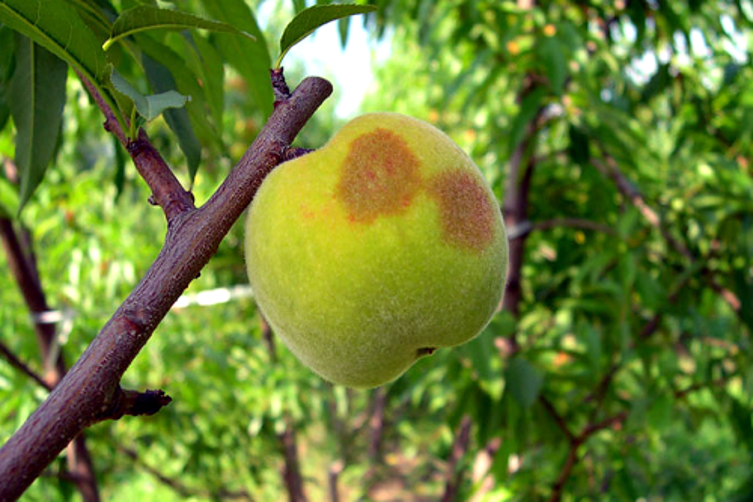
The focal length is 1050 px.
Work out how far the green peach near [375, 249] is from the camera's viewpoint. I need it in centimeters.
23.6
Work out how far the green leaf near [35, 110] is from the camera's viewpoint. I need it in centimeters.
29.3
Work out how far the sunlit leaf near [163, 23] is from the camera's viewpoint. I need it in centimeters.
24.1
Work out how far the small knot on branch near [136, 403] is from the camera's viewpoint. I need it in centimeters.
21.1
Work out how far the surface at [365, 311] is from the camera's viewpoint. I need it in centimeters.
24.1
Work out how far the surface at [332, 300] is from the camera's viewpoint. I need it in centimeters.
23.8
